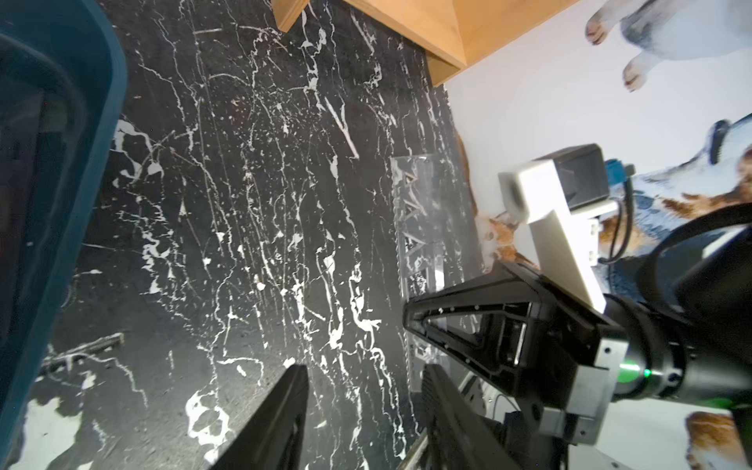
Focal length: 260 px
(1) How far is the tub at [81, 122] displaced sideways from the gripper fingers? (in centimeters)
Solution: 18.1 centimeters to the left
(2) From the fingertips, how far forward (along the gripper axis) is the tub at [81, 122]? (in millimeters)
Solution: about 115 millimeters
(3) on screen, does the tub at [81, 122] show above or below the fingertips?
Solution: above
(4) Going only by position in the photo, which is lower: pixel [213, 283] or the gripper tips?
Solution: the gripper tips
